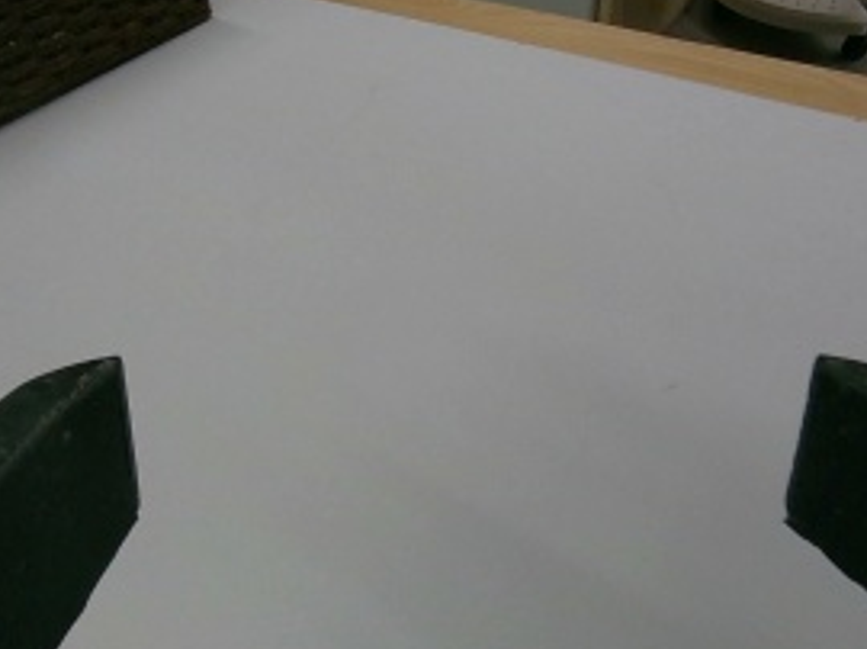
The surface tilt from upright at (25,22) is 1°.
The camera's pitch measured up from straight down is 45°.
